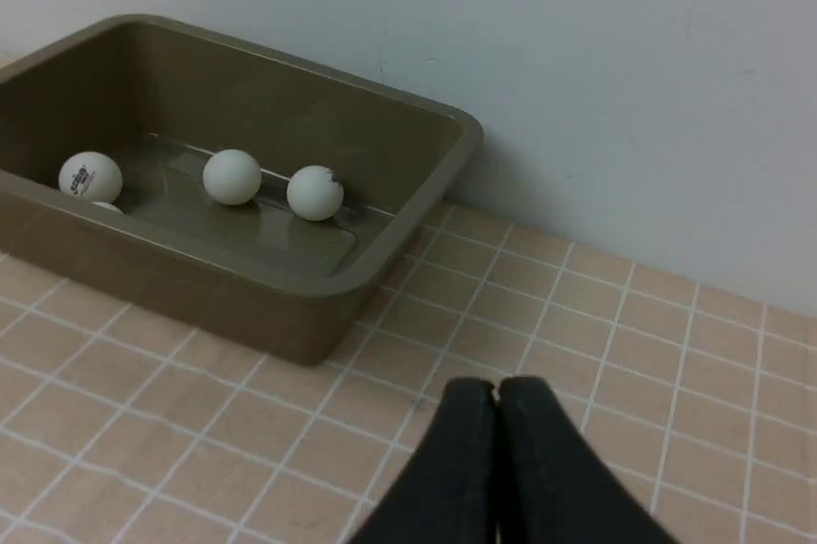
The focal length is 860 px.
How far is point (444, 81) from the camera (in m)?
0.63
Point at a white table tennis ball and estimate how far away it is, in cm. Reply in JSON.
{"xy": [317, 191], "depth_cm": 60.7}
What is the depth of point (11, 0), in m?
0.75
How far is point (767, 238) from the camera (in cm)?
60.6
